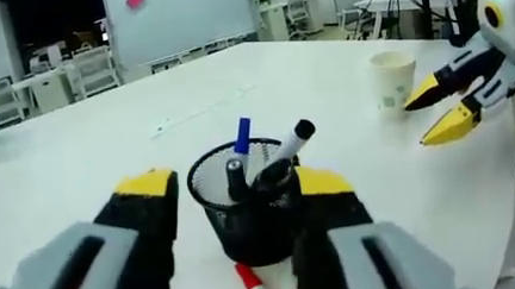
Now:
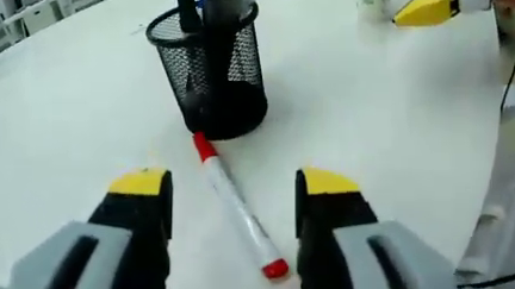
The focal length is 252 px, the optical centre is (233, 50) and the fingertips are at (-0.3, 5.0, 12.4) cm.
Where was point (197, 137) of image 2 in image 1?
[239, 266]
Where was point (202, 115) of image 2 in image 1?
[239, 238]
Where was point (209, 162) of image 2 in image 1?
out of view
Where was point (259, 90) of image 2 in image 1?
[295, 212]
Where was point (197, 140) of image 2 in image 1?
[240, 269]
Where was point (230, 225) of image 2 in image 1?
out of view
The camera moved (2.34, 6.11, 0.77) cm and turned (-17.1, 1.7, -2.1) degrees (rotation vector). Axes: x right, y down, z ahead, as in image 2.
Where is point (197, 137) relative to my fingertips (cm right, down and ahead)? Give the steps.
Same point in image 1: (239, 266)
Lens distortion: significant, but it mostly cancels in the depth
With the camera's turn undone = (239, 266) rotated by (17.1, -1.7, 2.1) degrees = (226, 160)
Parallax in x = 226 − 197 = 29 px
Pixels from centre = 226 − 233 = -7 px
Depth = (focal length × move right − pixels from centre × move ahead) / parallax = (252 × 2.34 − (-7) × 0.77) / 29 = (589.68 − (-5.39)) / 29 = 595.07 / 29 = 20.5 cm
Right of the camera ≈ -3.1 cm
Down from the camera ≈ 7.4 cm
Offset = (right, down, depth) − fingertips = (-3.1, 7.4, 20.5) − (-0.3, 5.0, 12.4) = (-2.8, 2.4, 8.1) cm
Between the fingers? no
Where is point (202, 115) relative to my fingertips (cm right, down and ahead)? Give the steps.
Same point in image 1: (239, 238)
Lens distortion: too large to triangulate
Estimated depth ≈ 19.6 cm
Right of the camera ≈ -2.6 cm
Down from the camera ≈ 5.2 cm
Offset = (right, down, depth) − fingertips = (-2.6, 5.2, 19.6) − (-0.3, 5.0, 12.4) = (-2.3, 0.2, 7.2) cm
Between the fingers? no
